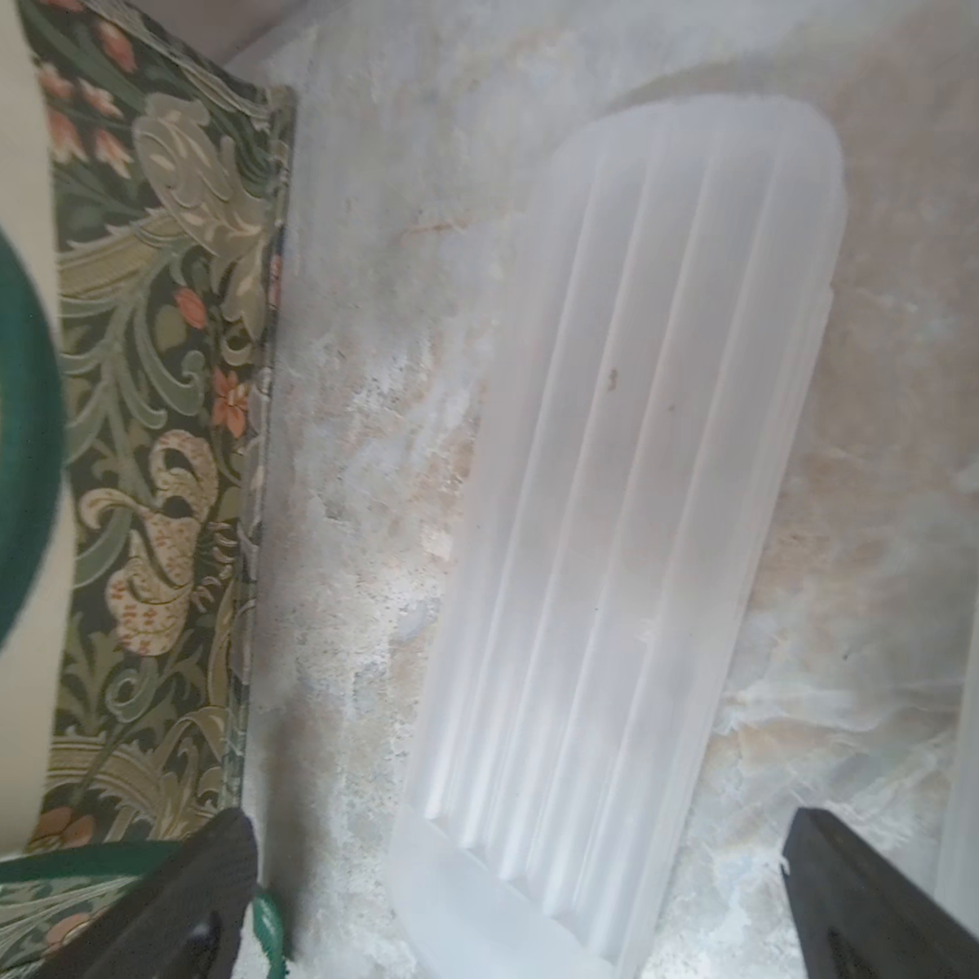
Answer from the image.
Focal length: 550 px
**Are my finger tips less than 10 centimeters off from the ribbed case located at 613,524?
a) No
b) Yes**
b

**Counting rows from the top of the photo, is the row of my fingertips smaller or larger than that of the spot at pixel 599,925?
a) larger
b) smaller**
b

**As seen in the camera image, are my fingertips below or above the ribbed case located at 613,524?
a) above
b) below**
b

